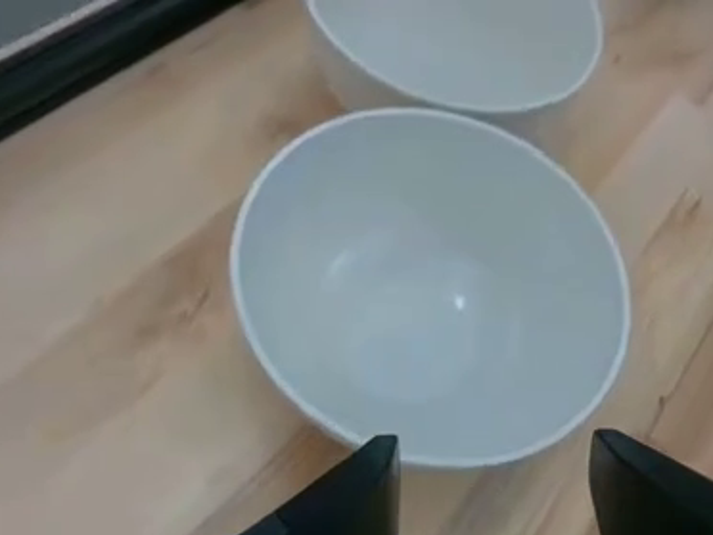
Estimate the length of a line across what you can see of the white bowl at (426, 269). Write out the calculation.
Physical span ≈ 15.1 cm
Edges: (236, 227), (626, 349)
Span in the image = √((626 − 236)² + (349 − 227)²) = 409 px
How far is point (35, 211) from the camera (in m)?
0.277
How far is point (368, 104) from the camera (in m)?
0.286
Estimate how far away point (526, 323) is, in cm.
27.8
